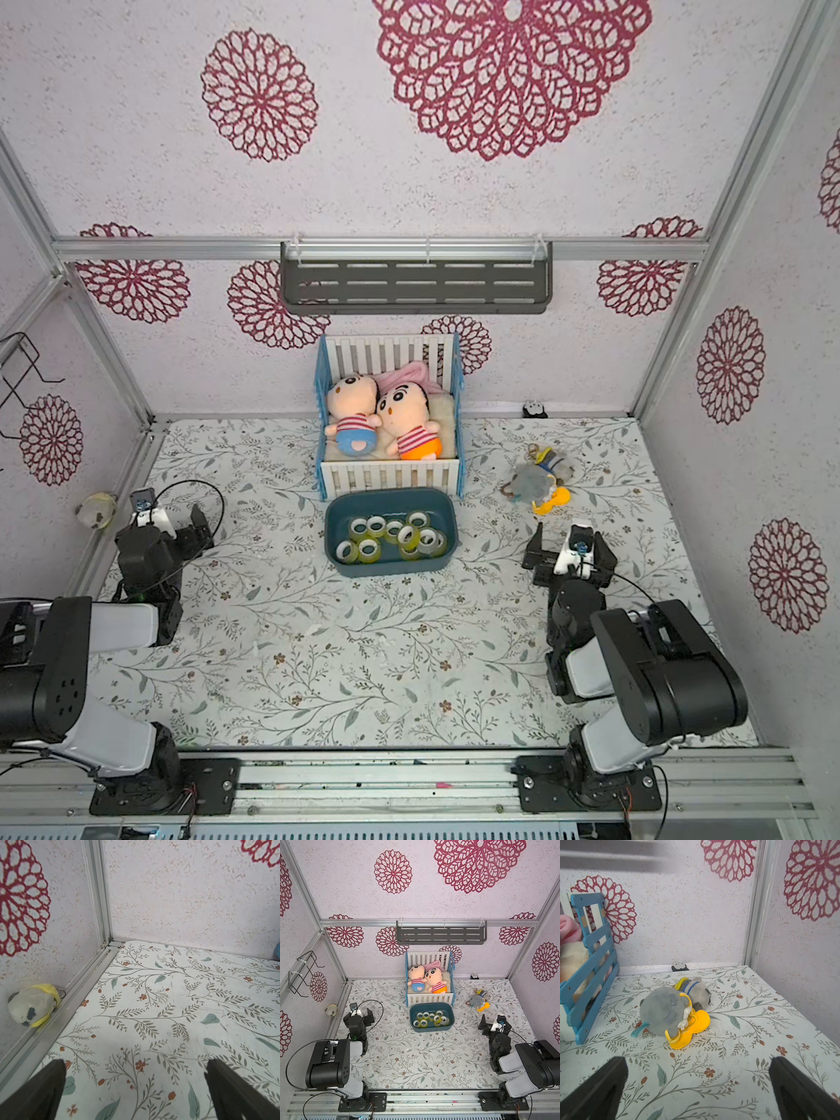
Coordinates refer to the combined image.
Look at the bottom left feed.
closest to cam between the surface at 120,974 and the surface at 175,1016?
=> The surface at 175,1016
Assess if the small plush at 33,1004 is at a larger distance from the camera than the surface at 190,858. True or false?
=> False
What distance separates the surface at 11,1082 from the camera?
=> Around 20 centimeters
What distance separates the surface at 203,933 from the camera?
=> Around 42 centimeters
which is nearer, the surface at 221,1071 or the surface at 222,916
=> The surface at 221,1071
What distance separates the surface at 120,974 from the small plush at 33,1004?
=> Around 16 centimeters
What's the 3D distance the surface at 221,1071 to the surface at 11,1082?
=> Around 25 centimeters
